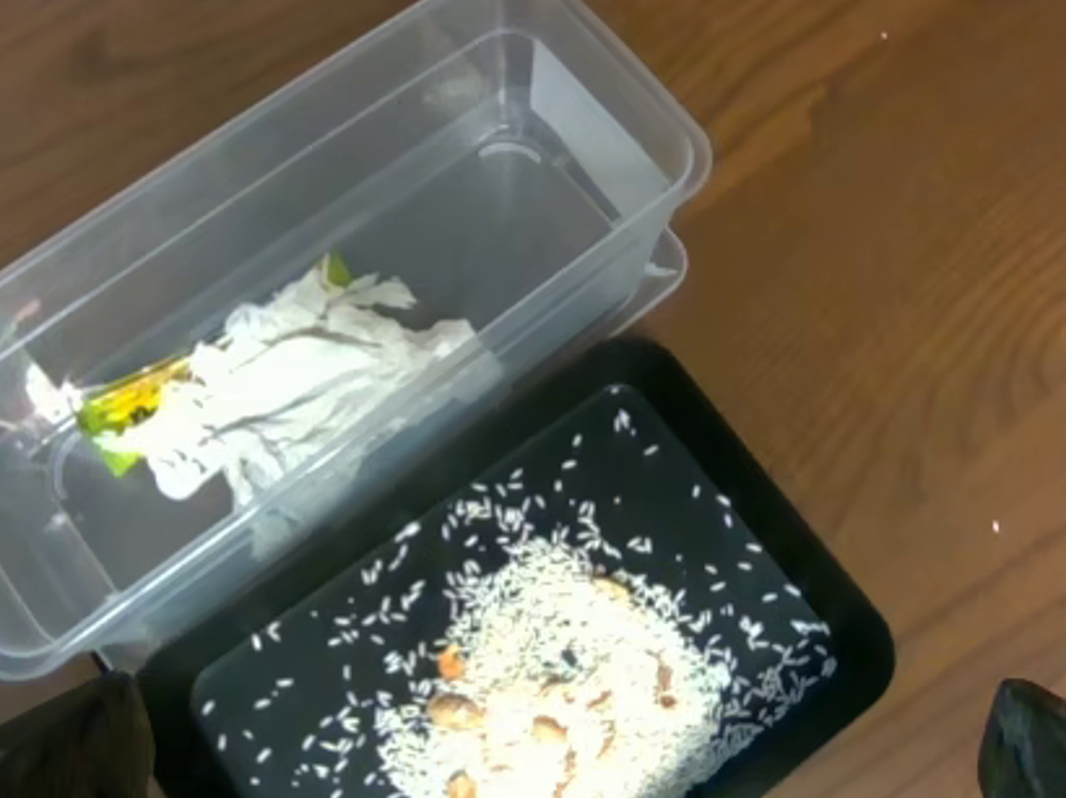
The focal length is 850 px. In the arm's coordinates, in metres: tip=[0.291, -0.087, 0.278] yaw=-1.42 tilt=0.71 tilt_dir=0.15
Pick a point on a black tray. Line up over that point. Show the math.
Black tray: at (627, 373)
Where the gripper would land: (556, 706)
Gap right in the picture ~ 0.033 m
Gap up in the picture ~ 0.154 m
Picture right, in the arm's axes = (cos(yaw), sin(yaw)) = (cos(-1.42), sin(-1.42)) = (0.150, -0.989)
Picture up, in the arm's axes = (-sin(yaw), cos(yaw)) = (0.989, 0.150)
Move = gap right * picture right + gap up * picture up = 0.033 * (0.150, -0.989) + 0.154 * (0.989, 0.150) = (0.157, -0.010) m
Target = tip + move = (0.291, -0.087) + (0.157, -0.010) = (0.448, -0.097) m
Length of the move = sqrt(0.157**2 + (-0.010)**2) = 0.157 m
Lined up before the move (within 0.02 m)? 0.157 >= 0.02, so no
